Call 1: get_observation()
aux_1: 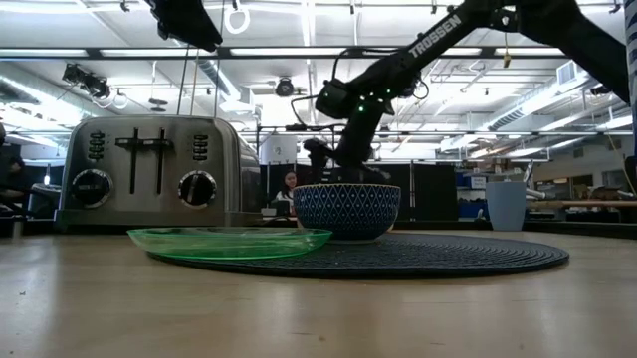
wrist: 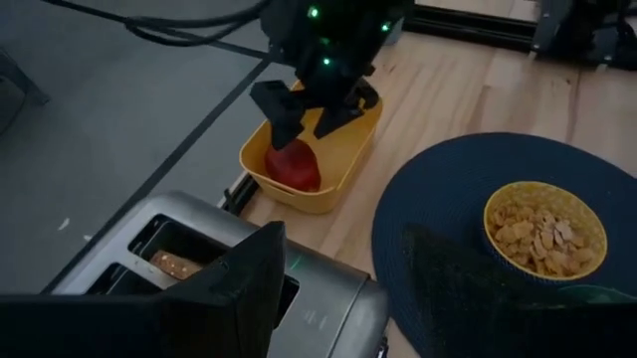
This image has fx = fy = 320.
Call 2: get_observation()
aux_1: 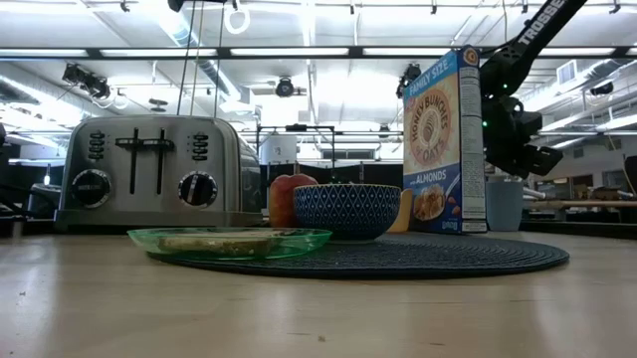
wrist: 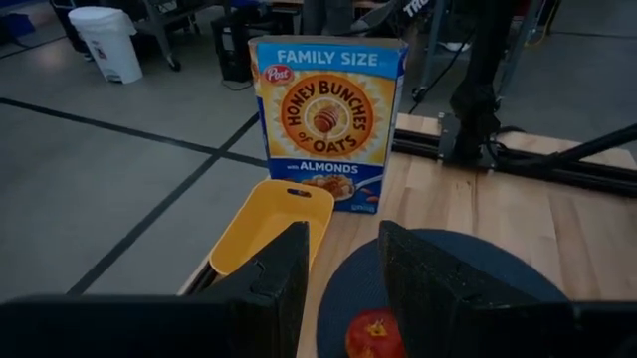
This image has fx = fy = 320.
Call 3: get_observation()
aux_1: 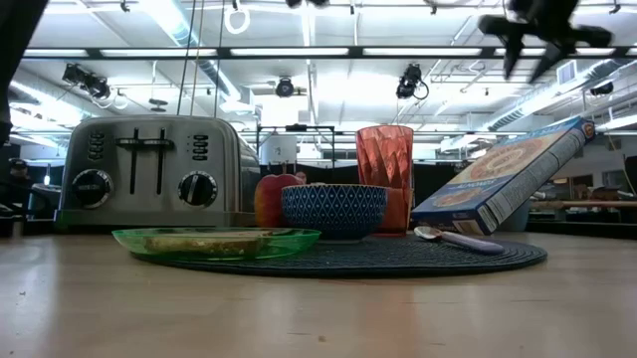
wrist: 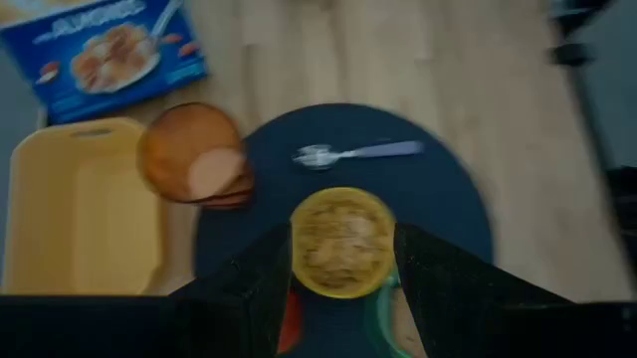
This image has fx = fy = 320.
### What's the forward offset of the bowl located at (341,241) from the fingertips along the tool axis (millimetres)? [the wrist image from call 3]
218 mm

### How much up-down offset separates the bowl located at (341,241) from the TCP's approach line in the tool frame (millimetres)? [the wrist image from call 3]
130 mm down

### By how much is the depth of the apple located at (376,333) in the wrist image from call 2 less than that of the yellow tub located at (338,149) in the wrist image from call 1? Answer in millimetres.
139 mm

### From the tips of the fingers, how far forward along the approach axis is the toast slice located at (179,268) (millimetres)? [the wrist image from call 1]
89 mm

